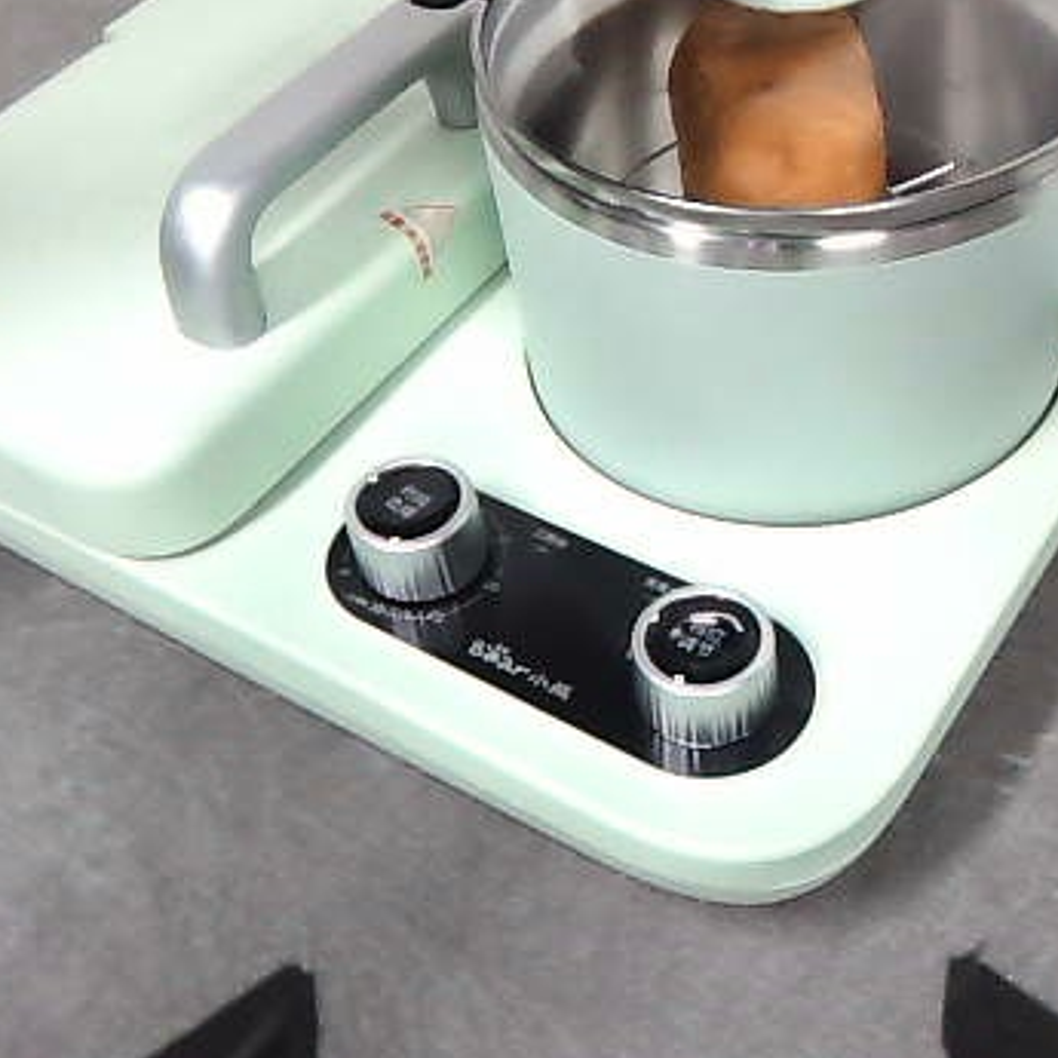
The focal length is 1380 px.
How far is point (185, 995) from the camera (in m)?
0.350
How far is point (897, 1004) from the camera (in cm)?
33.5
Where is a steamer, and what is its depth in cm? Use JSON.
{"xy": [798, 357], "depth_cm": 31.0}
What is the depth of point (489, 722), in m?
0.326
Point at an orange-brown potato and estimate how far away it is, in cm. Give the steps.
Pixel: (780, 108)
Endpoints: (673, 104), (878, 104)
Span in the image = 878 - 673 = 205 px
True span ≈ 5.2 cm
Distance = focal length · true span / span in the image = 1380 · 5.2 / 205 = 35.0 cm
